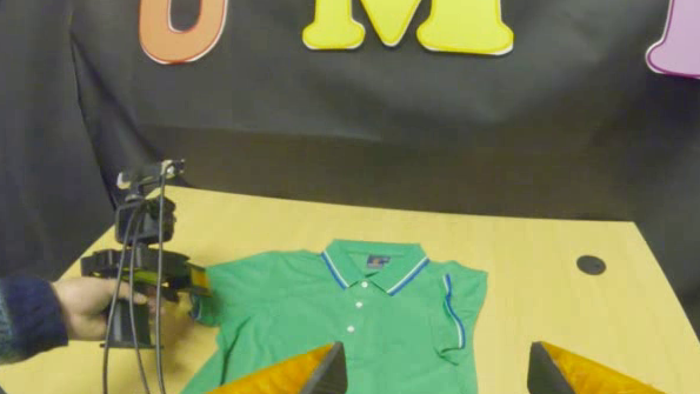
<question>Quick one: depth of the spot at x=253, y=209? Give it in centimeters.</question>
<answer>80</answer>
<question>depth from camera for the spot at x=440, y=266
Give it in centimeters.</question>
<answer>60</answer>
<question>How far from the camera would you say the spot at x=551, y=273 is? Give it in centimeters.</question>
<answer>54</answer>
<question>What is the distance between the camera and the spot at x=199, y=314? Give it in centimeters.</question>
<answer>52</answer>
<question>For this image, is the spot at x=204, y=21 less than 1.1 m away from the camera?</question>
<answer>Yes</answer>
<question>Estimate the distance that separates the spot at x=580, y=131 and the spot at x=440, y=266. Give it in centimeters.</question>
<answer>35</answer>
